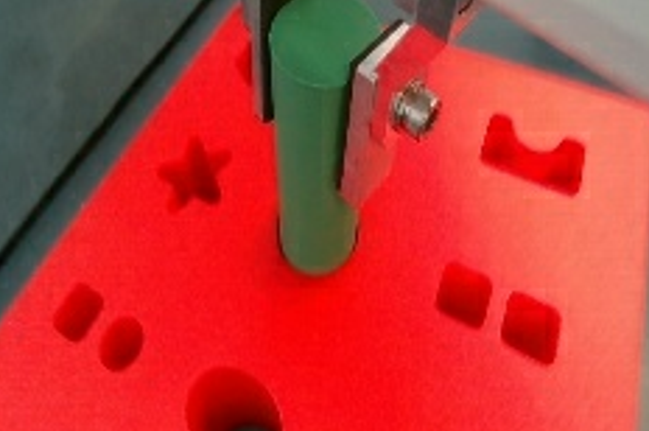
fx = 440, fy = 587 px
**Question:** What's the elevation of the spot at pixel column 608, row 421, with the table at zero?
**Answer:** About 49 millimetres.

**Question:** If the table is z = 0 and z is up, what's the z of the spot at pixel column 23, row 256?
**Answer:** About 0 millimetres.

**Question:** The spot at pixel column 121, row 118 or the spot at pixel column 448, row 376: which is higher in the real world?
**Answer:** The spot at pixel column 448, row 376.

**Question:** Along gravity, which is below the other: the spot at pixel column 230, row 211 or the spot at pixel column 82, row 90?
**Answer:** The spot at pixel column 82, row 90.

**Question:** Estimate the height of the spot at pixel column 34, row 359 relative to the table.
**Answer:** About 50 millimetres.

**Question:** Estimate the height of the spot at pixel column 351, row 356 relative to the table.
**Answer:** About 49 millimetres.

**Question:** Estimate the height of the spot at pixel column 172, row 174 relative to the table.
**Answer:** About 46 millimetres.

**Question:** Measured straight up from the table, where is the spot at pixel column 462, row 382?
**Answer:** About 49 millimetres.

